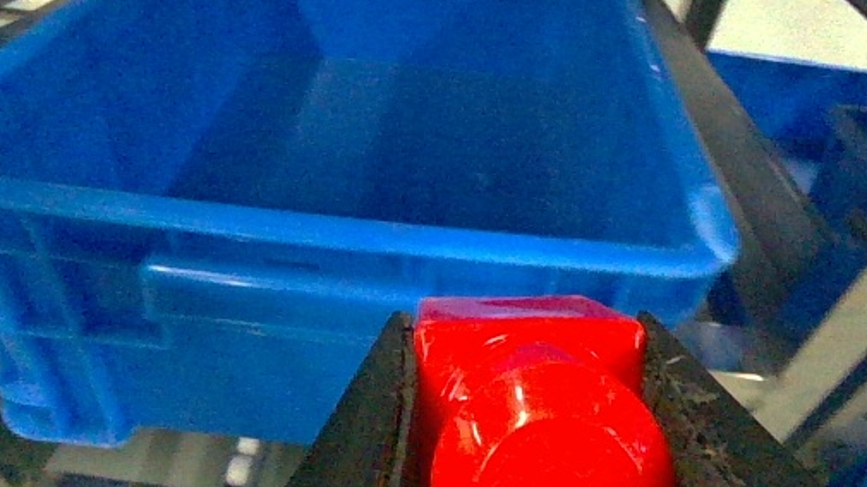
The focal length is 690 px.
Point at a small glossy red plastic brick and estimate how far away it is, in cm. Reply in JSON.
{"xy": [545, 450], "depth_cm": 6.9}
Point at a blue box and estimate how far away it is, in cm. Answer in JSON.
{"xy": [285, 132], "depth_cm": 58.0}
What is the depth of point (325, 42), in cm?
67.3
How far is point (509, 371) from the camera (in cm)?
7.7
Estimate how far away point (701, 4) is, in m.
0.992
